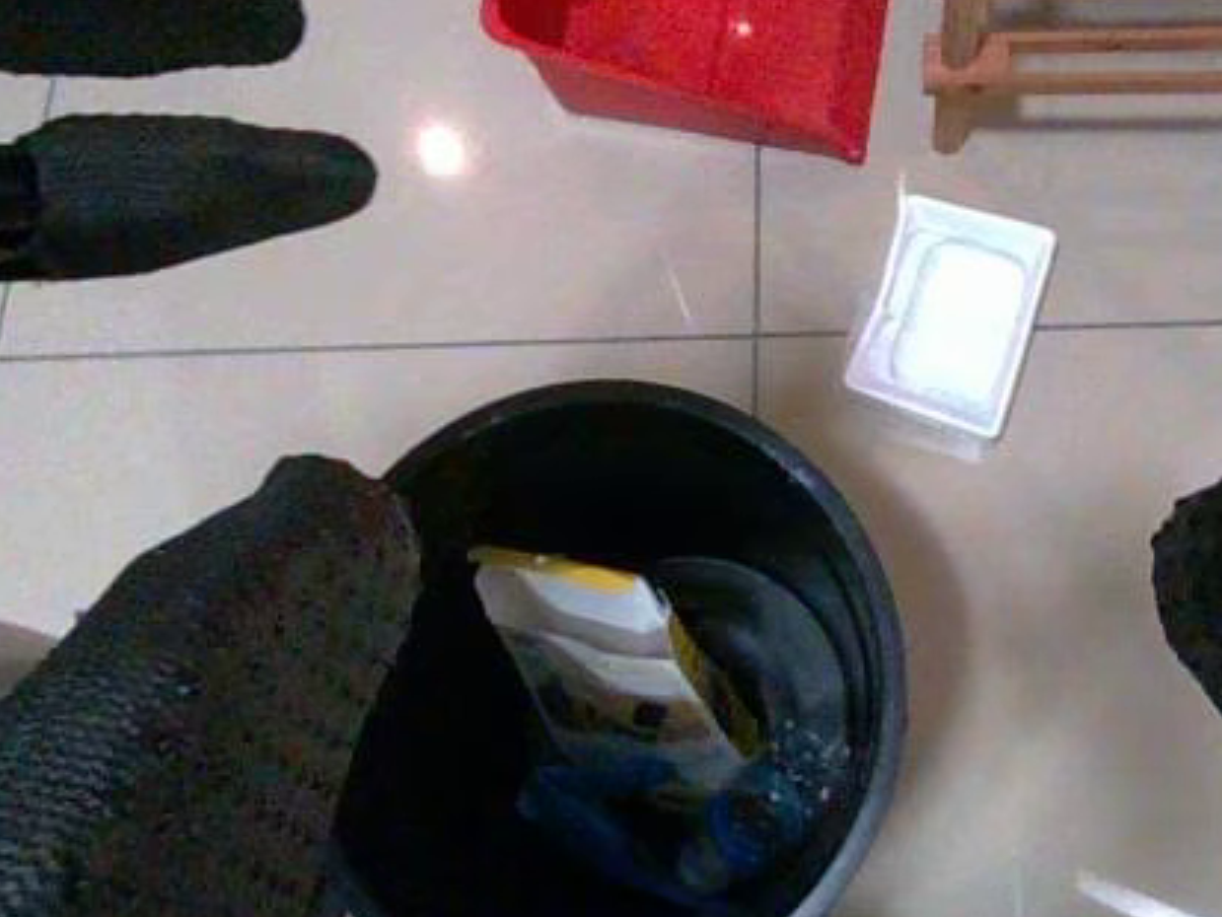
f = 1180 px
What is the real-world size of the small white plastic tray at its longest, in centimeters? Roughly is fine. Answer: 14
Which has the larger depth value, the black rubbish bin or the small white plastic tray? Answer: small white plastic tray
The small white plastic tray: how wide, in centimeters? Roughly is fine. Answer: 10
Give the 3D distance separating the small white plastic tray and the black rubbish bin. Use centimeters. Roughly is fine. Answer: 33
